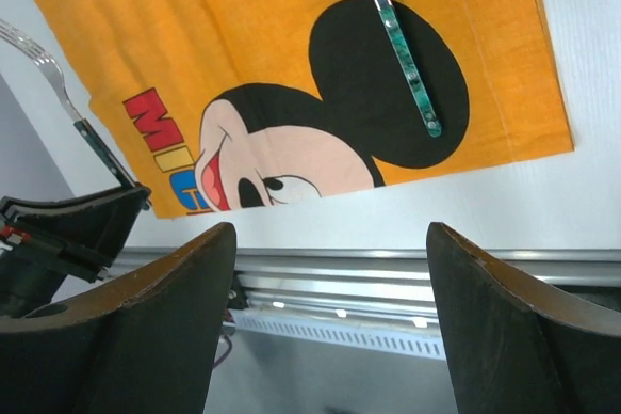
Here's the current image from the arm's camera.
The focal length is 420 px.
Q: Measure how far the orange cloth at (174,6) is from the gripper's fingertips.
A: 0.38m.
